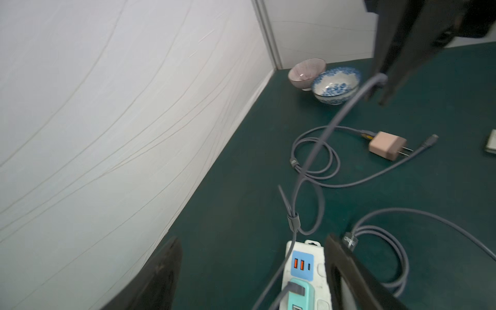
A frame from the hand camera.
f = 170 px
For alignment with the white power strip at (303, 267), how should the TCP move sideways and vertically in the tool frame? right: 0.092 m; down: 0.189 m
From the fingertips, how far forward (along the gripper axis) is the white power strip at (303, 267)? 0.102 m
